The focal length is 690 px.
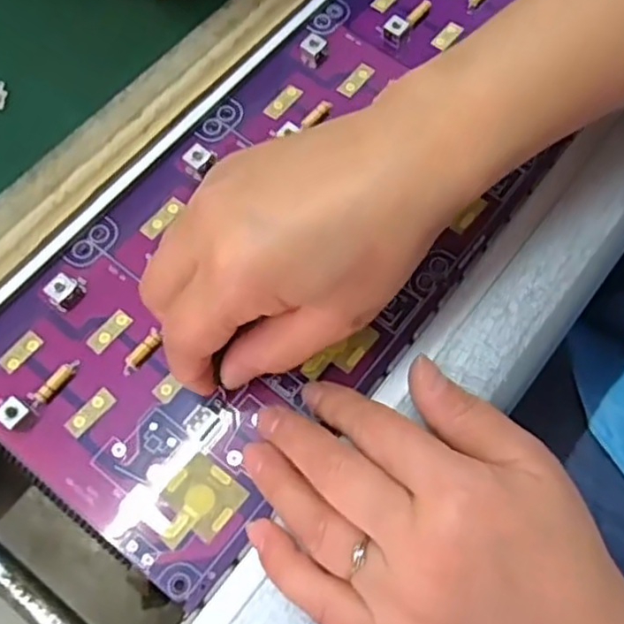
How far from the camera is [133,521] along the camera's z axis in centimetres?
28.4

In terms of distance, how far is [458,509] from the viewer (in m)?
0.230

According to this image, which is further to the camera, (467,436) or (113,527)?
(113,527)

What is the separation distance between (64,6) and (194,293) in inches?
8.24

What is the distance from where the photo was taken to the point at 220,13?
0.349 metres

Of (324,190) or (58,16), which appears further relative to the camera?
(58,16)

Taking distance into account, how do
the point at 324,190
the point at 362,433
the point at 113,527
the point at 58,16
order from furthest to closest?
1. the point at 58,16
2. the point at 113,527
3. the point at 362,433
4. the point at 324,190

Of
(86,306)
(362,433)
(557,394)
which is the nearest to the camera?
(362,433)

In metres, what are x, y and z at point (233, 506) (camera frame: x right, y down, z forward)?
(-0.030, 0.077, 0.283)

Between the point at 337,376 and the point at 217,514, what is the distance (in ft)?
0.234

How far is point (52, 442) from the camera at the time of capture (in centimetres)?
29.4

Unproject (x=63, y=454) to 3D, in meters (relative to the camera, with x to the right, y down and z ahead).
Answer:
(-0.098, 0.056, 0.293)

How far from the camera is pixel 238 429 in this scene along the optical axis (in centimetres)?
29.1

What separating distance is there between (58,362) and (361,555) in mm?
152

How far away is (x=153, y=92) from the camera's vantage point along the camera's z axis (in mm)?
331

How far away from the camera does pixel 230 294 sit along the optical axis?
9.06 inches

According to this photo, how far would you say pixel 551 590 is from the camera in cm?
23.4

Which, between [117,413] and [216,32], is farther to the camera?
[216,32]

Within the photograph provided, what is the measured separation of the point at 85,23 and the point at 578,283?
0.270 m

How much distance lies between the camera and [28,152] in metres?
0.326

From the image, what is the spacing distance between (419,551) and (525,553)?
36 mm

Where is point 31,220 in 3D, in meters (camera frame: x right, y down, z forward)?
(-0.120, -0.040, 0.315)

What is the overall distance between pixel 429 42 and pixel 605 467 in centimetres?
27.7
